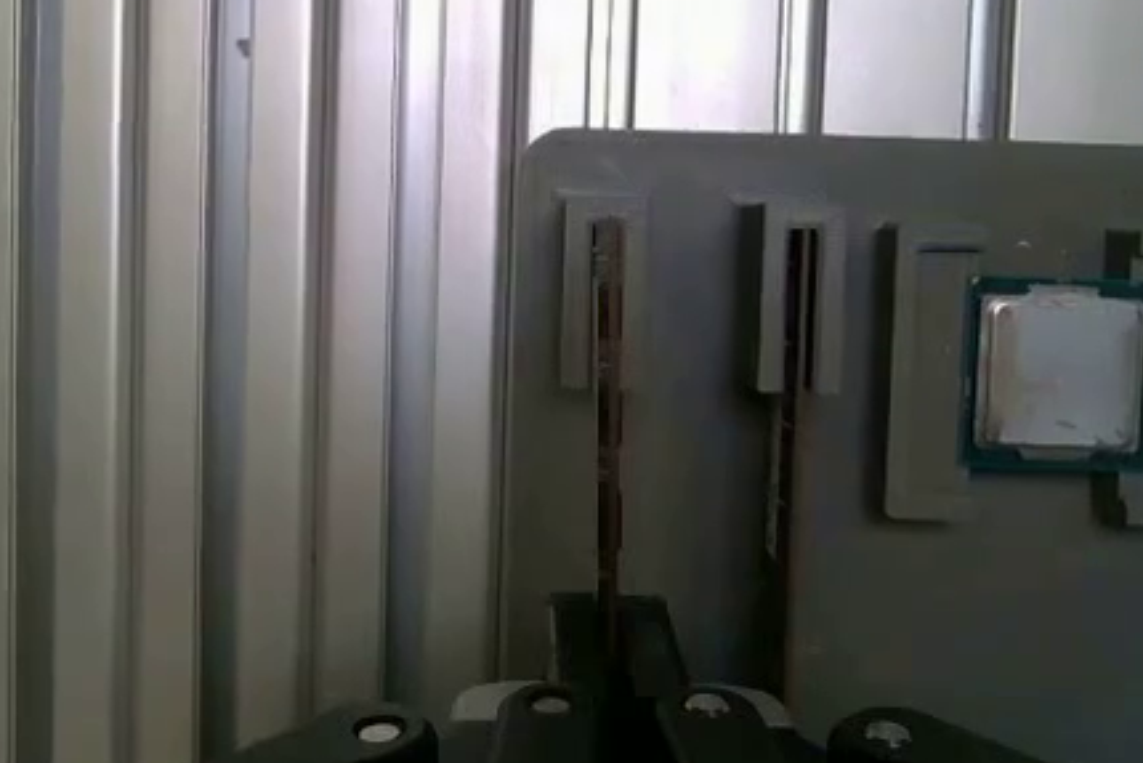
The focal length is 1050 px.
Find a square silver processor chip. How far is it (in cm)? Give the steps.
Position in the image: (1064, 346)
Endpoints: (1057, 459), (1063, 286)
Apparent size = sqrt((1063 - 1057)^2 + (459 - 286)^2) = 173 px
Real size ≈ 3.3 cm
Distance from the camera = focal length * real size / apparent size = 1050 * 3.3 / 173 = 20.0 cm
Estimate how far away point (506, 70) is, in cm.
21.4
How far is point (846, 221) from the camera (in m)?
0.208
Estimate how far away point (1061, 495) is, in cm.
21.1
